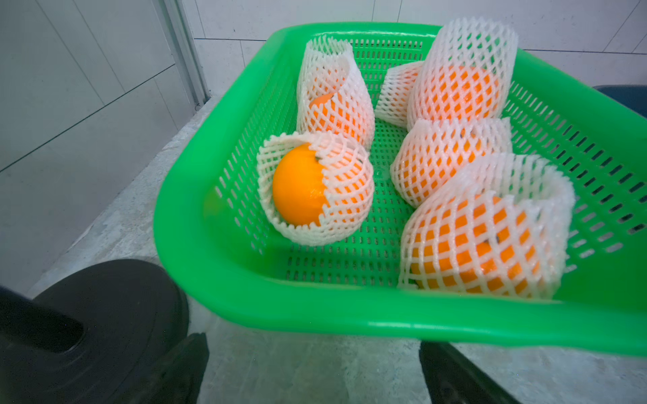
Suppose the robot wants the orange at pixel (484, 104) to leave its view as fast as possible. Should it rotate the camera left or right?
left
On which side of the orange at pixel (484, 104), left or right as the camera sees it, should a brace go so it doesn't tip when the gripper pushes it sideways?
right
